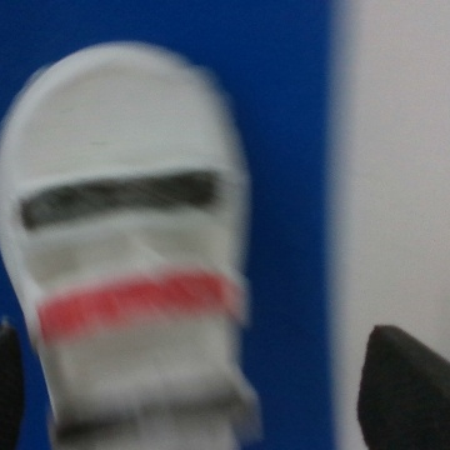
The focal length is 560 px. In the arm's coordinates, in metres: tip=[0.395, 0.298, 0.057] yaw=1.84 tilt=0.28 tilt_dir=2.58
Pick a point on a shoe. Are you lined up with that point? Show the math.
Shoe: at (123, 238)
Where the gripper would land: (169, 351)
Offset right in the picture ≈ -0.009 m
Offset up in the picture ≈ 0.026 m
Picture right, in the arm's axes = (cos(yaw), sin(yaw)) = (cos(1.84), sin(1.84)) = (-0.266, 0.964)
Picture up, in the arm's axes = (-sin(yaw), cos(yaw)) = (-0.964, -0.266)
Move = offset right * picture right + offset up * picture up = -0.009 * (-0.266, 0.964) + 0.026 * (-0.964, -0.266) = (-0.023, -0.016) m
Goal = tip + move = (0.395, 0.298) + (-0.023, -0.016) = (0.372, 0.282) m
Length of the move = sqrt((-0.023)^2 + (-0.016)^2) = 0.028 m
Lined up (within 0.02 m)? 0.028 >= 0.02, so no
